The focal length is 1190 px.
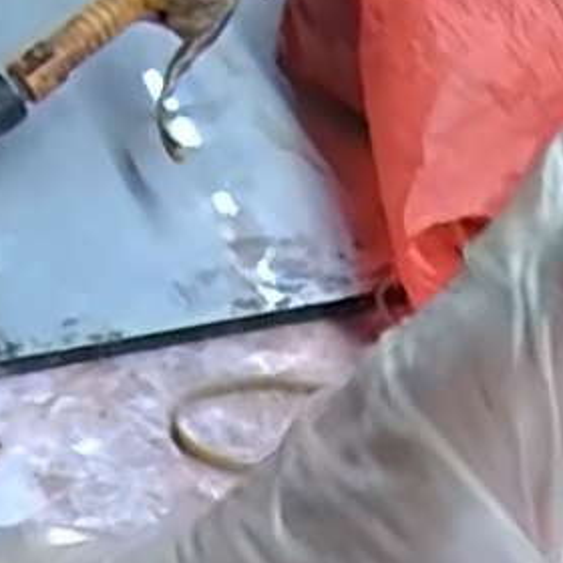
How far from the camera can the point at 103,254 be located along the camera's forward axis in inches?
20.10

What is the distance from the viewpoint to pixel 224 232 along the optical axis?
21.07 inches

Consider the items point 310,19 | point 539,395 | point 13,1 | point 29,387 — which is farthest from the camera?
point 13,1

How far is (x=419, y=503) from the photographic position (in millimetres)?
168

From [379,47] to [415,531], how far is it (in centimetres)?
41.4

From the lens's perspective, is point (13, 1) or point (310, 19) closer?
point (310, 19)

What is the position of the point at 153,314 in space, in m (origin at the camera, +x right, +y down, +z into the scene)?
(-0.054, 0.014, 0.498)

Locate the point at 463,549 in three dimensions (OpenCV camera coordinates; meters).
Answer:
(0.025, 0.037, 0.166)

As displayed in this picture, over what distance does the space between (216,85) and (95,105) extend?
63 millimetres

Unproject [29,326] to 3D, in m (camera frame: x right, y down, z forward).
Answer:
(-0.104, 0.018, 0.484)

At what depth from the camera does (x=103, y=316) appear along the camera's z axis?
0.49 meters

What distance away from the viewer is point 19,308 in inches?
19.36

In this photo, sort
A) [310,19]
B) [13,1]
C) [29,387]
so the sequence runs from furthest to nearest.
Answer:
[13,1] → [310,19] → [29,387]

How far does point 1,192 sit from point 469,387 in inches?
16.04

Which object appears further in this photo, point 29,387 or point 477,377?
point 29,387

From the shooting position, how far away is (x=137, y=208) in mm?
542

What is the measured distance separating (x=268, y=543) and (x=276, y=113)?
47.0 cm

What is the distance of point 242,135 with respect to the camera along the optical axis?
601 millimetres

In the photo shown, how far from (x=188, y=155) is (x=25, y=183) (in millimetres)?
78

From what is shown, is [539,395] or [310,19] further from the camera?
[310,19]

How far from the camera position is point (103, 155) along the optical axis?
566 millimetres

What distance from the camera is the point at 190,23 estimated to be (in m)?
0.58

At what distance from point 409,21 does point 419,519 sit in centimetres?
41.7
